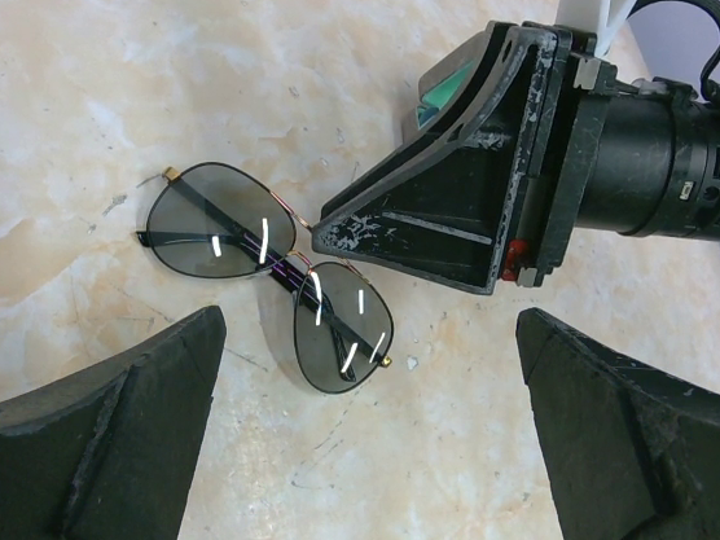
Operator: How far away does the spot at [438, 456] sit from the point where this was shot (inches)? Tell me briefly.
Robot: The z-distance from the camera to the spot at [438, 456] is 11.3 in.
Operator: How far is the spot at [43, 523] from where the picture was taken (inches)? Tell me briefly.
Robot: The spot at [43, 523] appears at a camera distance of 2.8 in.
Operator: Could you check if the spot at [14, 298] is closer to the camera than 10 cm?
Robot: no
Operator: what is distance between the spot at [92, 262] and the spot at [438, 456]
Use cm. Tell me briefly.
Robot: The distance from the spot at [92, 262] to the spot at [438, 456] is 20.4 cm.
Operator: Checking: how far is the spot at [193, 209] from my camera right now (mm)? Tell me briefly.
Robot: The range from the camera to the spot at [193, 209] is 244 mm.
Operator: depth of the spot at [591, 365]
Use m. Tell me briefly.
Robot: The range from the camera to the spot at [591, 365] is 0.099 m.
